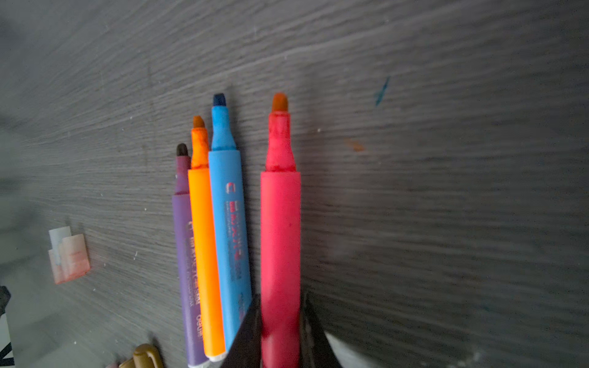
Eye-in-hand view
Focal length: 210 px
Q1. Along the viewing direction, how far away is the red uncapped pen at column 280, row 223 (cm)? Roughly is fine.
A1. around 7 cm

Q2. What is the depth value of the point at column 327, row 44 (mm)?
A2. around 81 mm

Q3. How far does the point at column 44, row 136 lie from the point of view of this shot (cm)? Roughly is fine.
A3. around 23 cm

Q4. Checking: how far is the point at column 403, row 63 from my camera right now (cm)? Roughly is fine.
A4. around 7 cm

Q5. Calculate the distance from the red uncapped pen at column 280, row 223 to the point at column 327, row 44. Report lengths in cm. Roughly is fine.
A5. around 7 cm

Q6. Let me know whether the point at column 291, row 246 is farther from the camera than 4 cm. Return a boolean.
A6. true

